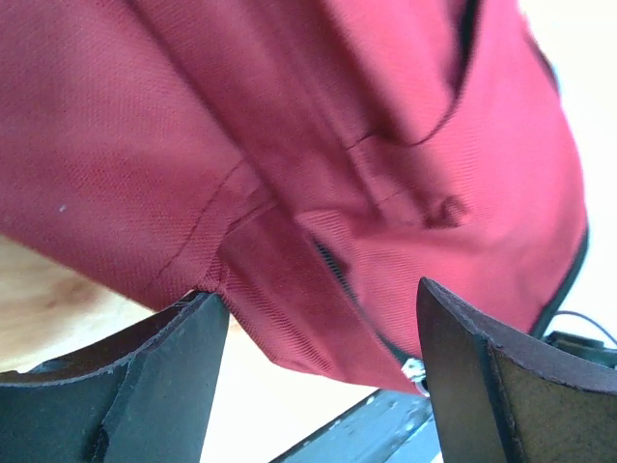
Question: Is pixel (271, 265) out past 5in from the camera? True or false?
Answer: True.

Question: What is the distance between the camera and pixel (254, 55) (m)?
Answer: 0.124m.

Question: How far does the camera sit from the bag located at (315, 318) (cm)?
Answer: 16.4cm.

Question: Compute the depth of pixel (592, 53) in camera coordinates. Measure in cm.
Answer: 68.6cm.

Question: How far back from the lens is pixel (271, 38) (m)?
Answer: 0.121m.

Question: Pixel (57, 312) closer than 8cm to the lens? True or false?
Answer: False.

